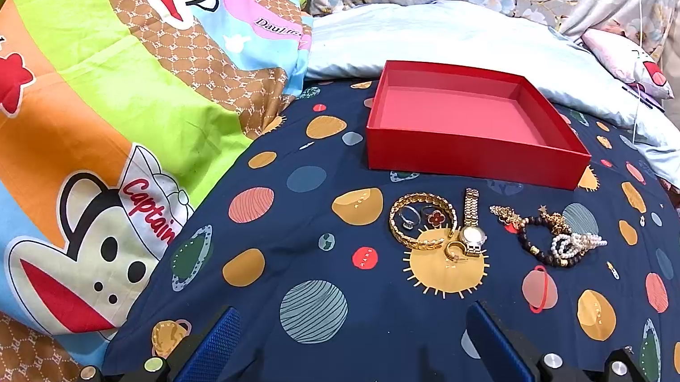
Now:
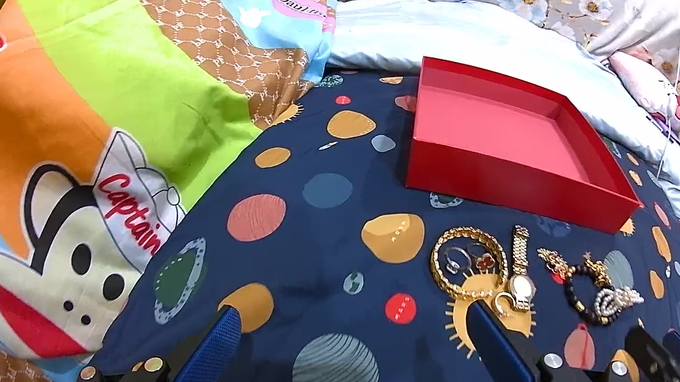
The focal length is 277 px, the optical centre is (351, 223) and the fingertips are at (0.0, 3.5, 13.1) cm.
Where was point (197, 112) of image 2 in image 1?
[198, 128]
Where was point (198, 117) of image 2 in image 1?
[199, 132]
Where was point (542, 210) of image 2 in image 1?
[493, 174]
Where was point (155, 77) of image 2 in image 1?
[159, 103]
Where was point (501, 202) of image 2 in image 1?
[454, 172]
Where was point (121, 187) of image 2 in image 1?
[141, 189]
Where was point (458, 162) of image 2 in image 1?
[412, 142]
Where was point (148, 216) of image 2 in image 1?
[164, 213]
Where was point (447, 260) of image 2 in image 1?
[403, 220]
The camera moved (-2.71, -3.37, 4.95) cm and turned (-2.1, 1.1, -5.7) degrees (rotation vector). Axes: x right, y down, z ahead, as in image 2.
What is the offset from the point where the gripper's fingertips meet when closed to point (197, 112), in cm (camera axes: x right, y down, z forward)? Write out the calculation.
In image 1: (198, 128)
Lens distortion: too large to triangulate
Depth by eye ≈ 22.2 cm
Right of the camera ≈ -14.9 cm
Down from the camera ≈ -10.8 cm
Offset = (right, down, depth) − fingertips = (-14.9, -10.8, 22.2) − (0.0, 3.5, 13.1) = (-14.9, -14.3, 9.1) cm
Would the fingertips close on that exact spot? no
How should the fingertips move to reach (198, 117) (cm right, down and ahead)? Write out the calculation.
In image 1: (199, 132)
Lens distortion: too large to triangulate
Depth by eye ≈ 22.4 cm
Right of the camera ≈ -14.8 cm
Down from the camera ≈ -10.3 cm
Offset = (right, down, depth) − fingertips = (-14.8, -10.3, 22.4) − (0.0, 3.5, 13.1) = (-14.8, -13.8, 9.3) cm
Would the fingertips close on that exact spot? no
